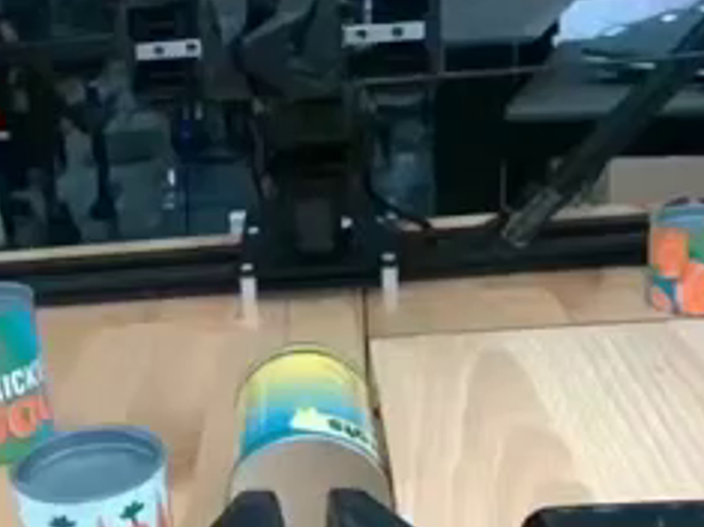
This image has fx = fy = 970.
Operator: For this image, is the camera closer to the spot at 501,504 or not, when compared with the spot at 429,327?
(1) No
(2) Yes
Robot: 2
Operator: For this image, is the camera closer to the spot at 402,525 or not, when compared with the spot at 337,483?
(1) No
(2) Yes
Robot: 2
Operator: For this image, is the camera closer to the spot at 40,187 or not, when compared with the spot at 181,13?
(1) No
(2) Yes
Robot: 1
